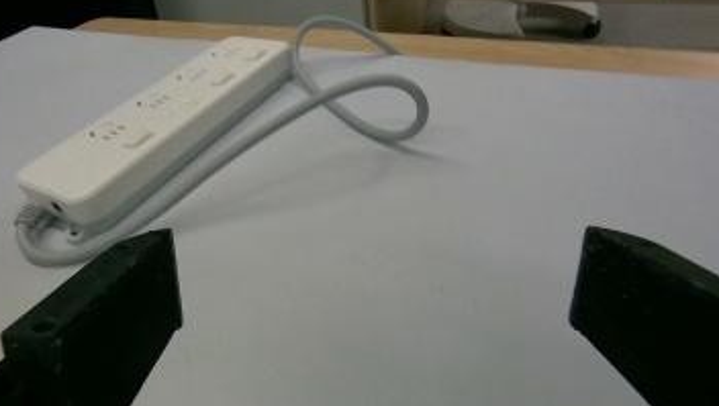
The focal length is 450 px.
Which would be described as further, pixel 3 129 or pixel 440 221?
pixel 3 129

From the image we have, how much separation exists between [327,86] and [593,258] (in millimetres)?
305

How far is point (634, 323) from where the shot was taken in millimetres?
81

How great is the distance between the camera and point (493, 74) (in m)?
0.36

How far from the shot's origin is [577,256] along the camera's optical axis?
21.4 cm

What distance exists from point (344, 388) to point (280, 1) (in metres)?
1.57

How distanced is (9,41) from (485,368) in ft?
2.22

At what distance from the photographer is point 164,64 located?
437 millimetres

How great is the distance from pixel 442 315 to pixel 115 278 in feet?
0.49

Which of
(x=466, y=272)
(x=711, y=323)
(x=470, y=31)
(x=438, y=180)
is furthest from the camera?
(x=470, y=31)

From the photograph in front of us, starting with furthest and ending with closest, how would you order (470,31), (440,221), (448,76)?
(470,31) → (448,76) → (440,221)

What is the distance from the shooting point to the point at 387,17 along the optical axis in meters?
1.56

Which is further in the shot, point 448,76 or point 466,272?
point 448,76

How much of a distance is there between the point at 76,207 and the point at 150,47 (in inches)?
11.89

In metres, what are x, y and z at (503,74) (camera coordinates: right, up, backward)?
(0.113, 0.101, -0.357)

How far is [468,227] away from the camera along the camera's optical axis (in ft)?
0.77

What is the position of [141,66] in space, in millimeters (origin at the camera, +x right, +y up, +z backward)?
(-218, 138, -437)

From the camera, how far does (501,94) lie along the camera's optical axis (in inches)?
13.15

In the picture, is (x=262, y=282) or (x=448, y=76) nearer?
(x=262, y=282)

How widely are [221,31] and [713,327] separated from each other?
582mm

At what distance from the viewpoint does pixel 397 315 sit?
0.20m

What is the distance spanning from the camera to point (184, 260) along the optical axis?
0.23 metres

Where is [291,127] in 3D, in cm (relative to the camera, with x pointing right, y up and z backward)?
(-5.0, 5.5, -32.4)
